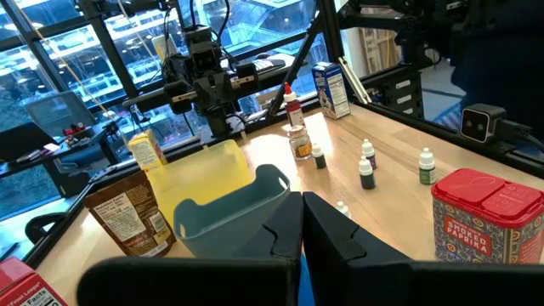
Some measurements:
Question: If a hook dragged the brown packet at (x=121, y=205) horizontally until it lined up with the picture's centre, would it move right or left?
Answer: Right.

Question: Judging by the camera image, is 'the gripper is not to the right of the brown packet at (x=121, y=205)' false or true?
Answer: False.

